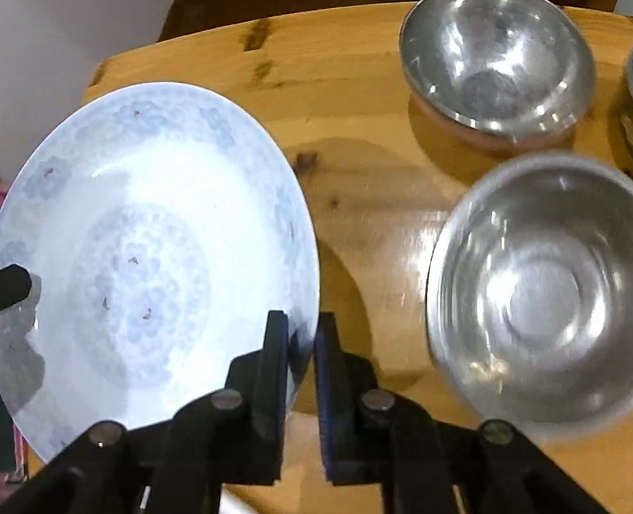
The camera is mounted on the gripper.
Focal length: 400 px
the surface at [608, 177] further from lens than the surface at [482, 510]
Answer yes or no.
yes
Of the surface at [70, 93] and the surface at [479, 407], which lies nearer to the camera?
surface at [479, 407]
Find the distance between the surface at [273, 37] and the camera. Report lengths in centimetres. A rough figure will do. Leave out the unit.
31
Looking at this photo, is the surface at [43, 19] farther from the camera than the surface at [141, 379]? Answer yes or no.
yes
